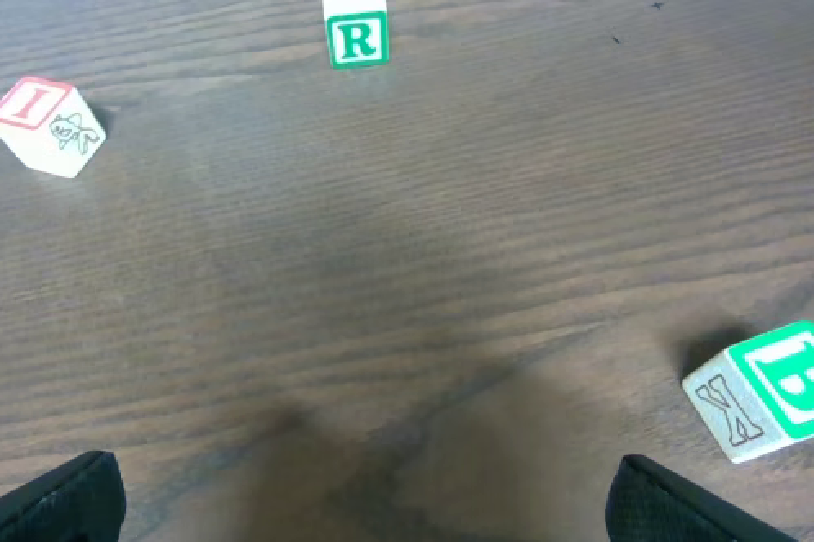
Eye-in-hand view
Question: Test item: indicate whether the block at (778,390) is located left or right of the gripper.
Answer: Right, judging by the image.

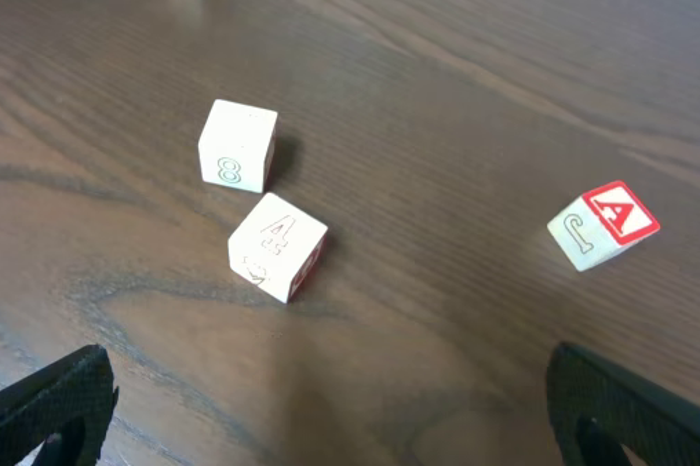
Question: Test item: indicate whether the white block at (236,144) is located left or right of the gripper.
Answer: Left, judging by the image.

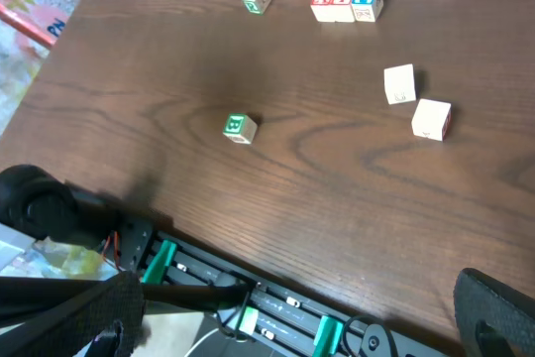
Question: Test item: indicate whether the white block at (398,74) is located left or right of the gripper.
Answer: Right, judging by the image.

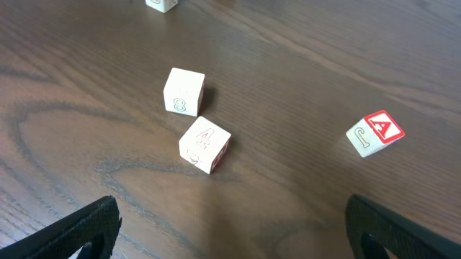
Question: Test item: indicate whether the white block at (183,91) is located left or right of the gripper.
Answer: Left, judging by the image.

